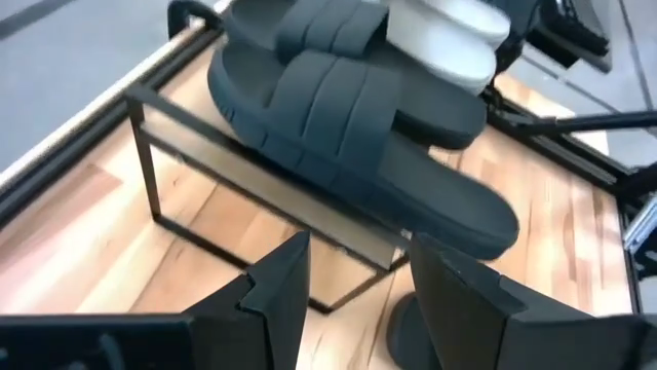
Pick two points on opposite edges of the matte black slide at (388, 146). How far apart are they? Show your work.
Physical span: about 22.1 cm
Edges: (212, 58), (511, 207)
Span in the image = sqrt((511 - 212)^2 + (207 - 58)^2) = 334 px
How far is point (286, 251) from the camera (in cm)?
8.9
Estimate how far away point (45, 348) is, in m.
0.036
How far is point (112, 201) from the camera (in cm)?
33.2
